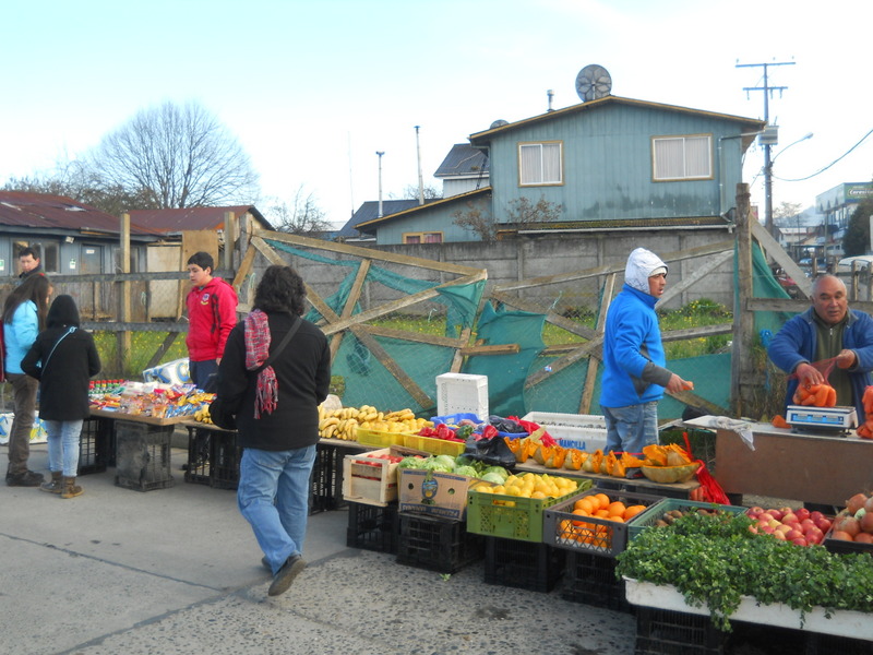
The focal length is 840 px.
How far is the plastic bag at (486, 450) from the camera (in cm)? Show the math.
Edges: (465, 443), (515, 456)
Physical size: about 38.8 cm
Size in the image = sqrt((515 - 465)^2 + (456 - 443)^2) = 52 px
Depth = focal length * physical size / size in the image = 840 * 38.8 / 52 = 626.8 cm
